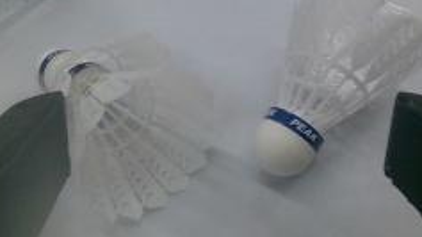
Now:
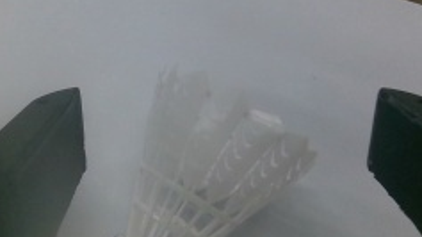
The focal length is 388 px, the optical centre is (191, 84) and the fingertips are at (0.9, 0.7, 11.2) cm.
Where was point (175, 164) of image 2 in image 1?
[324, 44]
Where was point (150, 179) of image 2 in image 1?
[302, 58]
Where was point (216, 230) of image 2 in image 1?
[355, 98]
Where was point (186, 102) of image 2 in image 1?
out of view
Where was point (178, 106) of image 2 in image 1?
[326, 1]
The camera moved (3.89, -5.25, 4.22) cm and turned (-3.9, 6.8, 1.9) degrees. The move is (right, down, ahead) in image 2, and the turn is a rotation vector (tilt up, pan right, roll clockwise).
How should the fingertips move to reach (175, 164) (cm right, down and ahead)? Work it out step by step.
In image 1: (324, 44)
Lens distortion: small
Without the rotation = (324, 44) rotated by (3.9, -6.8, -1.9) degrees = (274, 15)
Shift in y = 15 − 164 = -149 px
Pixels from centre = 15 − 84 = -69 px
Depth = (focal length × move down − pixels from centre × move ahead) / shift = (388 × (-5.25) − (-69) × 4.22) / (-149) = (-2037 − (-291.18)) / (-149) = -1745.82 / (-149) = 11.7 cm
Right of the camera = (x − centre x) × depth / focal length = (175 − 191) × 11.7 / 388 = -0.5 cm
Down from the camera = (y − centre y) × depth / focal length = (164 − 84) × 11.7 / 388 = 2.4 cm
From the fingertips = (right, down, depth) − fingertips = (-0.5, 2.4, 11.7) − (0.9, 0.7, 11.2) = (-1.4, 1.7, 0.5) cm
If I closed now, would that point be between the fingertips? no
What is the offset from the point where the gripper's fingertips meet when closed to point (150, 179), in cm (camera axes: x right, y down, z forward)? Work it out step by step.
In image 1: (302, 58)
Lens distortion: small
Without the rotation = (302, 58) rotated by (3.9, -6.8, -1.9) degrees = (253, 29)
Shift in y = 29 − 179 = -150 px
Pixels from centre = 29 − 84 = -55 px
Depth = (focal length × move down − pixels from centre × move ahead) / shift = (388 × (-5.25) − (-55) × 4.22) / (-150) = (-2037 − (-232.1)) / (-150) = -1804.9 / (-150) = 12.0 cm
Right of the camera = (x − centre x) × depth / focal length = (150 − 191) × 12.0 / 388 = -1.3 cm
Down from the camera = (y − centre y) × depth / focal length = (179 − 84) × 12.0 / 388 = 2.9 cm
From the fingertips = (right, down, depth) − fingertips = (-1.3, 2.9, 12.0) − (0.9, 0.7, 11.2) = (-2.2, 2.2, 0.8) cm
If I closed now, would that point be between the fingertips? no
